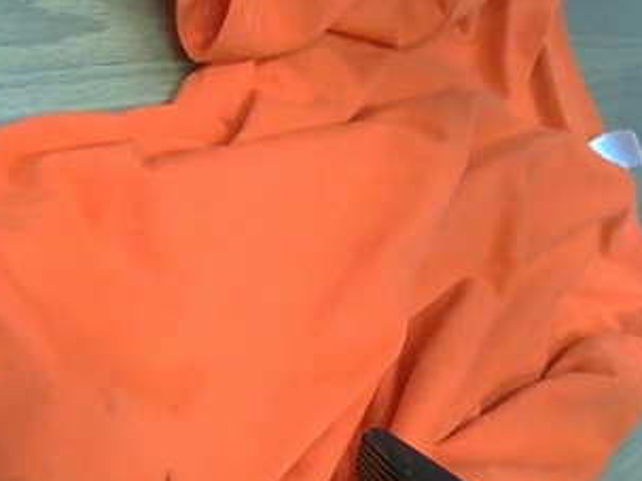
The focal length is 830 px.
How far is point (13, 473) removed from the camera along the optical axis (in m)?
0.195

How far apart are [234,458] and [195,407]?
2.0cm

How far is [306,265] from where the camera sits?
299mm

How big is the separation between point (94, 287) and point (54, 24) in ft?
0.316

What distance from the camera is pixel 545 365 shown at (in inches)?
16.82

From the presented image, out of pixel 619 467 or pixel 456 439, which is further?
pixel 619 467

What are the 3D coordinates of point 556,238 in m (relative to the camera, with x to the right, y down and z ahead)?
(0.110, 0.000, 0.421)

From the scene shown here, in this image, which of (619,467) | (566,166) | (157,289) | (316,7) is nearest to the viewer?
(157,289)

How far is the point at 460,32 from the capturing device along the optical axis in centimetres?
44.2

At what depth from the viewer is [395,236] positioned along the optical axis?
0.330m

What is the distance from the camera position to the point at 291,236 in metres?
0.297

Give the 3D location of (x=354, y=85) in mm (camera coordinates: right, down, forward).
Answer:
(13, -63, 363)

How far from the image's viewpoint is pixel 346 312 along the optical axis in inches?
11.93

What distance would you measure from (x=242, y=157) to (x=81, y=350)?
9.8 cm

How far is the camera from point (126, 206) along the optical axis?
0.820 ft

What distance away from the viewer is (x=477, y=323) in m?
0.359

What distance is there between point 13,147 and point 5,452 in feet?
0.296

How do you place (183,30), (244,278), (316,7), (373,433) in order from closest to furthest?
(373,433) → (244,278) → (183,30) → (316,7)

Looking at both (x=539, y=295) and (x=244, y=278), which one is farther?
(x=539, y=295)

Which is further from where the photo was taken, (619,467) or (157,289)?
(619,467)

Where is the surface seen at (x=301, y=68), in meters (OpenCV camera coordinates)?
(-0.009, -0.067, 0.344)

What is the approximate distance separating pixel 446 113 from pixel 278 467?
186mm

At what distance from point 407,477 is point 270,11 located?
0.235 meters
